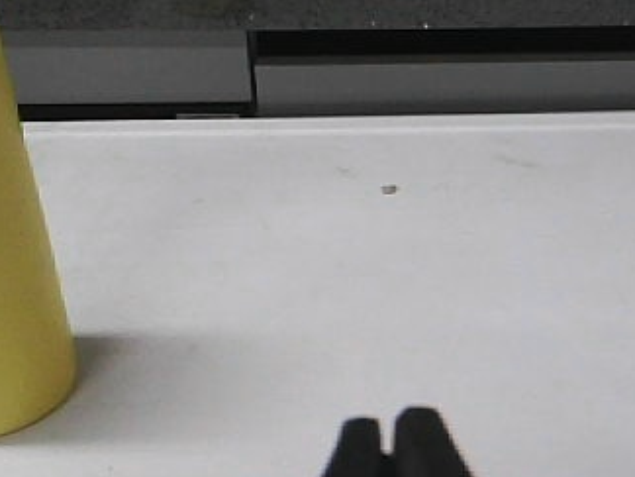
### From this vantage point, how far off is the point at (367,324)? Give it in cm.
The distance from the camera to the point at (367,324) is 40.8 cm.

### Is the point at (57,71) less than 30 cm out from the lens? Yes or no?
No

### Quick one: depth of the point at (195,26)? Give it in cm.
The point at (195,26) has a depth from the camera of 55.4 cm.

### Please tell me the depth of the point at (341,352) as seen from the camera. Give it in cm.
In camera coordinates, the point at (341,352) has a depth of 39.4 cm.

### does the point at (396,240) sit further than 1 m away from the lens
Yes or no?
No

